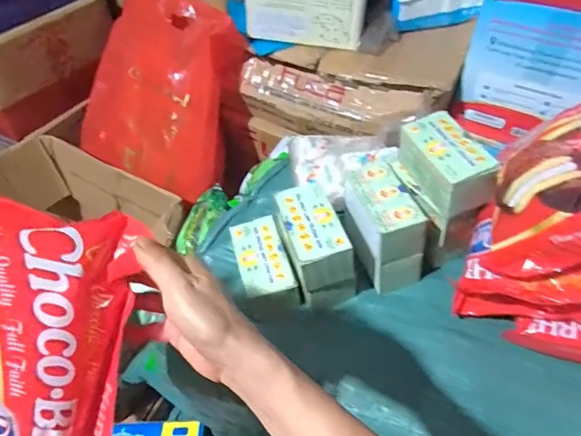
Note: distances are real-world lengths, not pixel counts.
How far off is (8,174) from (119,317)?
0.858 m

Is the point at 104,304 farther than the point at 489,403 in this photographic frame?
No

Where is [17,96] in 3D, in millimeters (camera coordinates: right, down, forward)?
(-664, -295, 1105)

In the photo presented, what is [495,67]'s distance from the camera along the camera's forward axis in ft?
2.821

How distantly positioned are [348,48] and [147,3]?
18.38 inches

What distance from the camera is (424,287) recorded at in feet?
2.301

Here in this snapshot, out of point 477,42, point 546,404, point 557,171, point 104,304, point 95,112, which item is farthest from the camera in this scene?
point 95,112

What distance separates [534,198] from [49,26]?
3.685 feet

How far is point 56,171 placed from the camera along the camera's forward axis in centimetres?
108.9

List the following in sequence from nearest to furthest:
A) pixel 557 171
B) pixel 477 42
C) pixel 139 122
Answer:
pixel 557 171
pixel 477 42
pixel 139 122

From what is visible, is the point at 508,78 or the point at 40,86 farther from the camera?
the point at 40,86

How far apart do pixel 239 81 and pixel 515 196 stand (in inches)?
27.15

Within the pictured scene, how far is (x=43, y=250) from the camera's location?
12.62 inches

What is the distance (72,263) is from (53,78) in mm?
1037

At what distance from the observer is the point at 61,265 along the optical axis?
1.051ft

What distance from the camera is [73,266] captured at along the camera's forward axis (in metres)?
0.324

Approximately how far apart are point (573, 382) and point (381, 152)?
44.4 cm

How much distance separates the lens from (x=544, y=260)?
1.652 ft

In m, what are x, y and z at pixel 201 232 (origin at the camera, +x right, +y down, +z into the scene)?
(-0.158, 0.025, 0.809)

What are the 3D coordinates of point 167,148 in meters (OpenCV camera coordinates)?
(-0.280, -0.158, 1.038)

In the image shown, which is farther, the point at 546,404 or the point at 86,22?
the point at 86,22

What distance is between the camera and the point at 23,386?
315 millimetres

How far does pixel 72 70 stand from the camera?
120.1 centimetres
